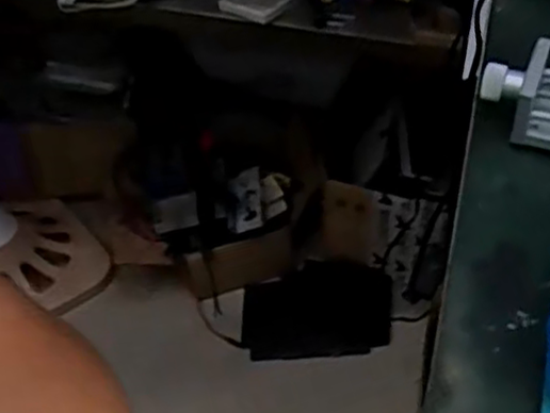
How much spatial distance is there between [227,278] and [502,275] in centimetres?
96.0

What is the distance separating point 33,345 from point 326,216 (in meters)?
0.923

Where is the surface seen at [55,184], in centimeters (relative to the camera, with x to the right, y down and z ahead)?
(-38.4, -3.7, 144.6)

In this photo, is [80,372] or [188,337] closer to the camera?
[80,372]

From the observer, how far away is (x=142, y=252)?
49.49 inches

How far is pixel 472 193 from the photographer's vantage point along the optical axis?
0.394 metres

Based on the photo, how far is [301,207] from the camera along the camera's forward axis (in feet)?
4.157

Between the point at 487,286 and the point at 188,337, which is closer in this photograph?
the point at 487,286

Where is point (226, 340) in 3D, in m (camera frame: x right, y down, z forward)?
(-0.074, 0.210, 1.225)

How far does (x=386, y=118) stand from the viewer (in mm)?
1168

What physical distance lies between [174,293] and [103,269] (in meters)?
0.131

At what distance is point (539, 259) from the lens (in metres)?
0.351

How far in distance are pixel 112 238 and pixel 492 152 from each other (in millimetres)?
964

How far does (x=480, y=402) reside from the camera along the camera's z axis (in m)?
0.297

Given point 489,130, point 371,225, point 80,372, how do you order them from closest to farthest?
point 80,372 < point 489,130 < point 371,225

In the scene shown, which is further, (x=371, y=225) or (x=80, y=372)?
(x=371, y=225)

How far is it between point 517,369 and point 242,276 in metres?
1.002

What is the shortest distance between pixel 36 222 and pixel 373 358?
24.08 inches

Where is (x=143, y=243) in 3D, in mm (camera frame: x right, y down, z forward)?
(-203, 59, 1255)

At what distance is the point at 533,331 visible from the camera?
0.321 m

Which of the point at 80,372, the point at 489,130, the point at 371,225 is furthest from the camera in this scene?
the point at 371,225

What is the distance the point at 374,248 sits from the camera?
1.241 metres

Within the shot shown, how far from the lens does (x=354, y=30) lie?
0.899 meters
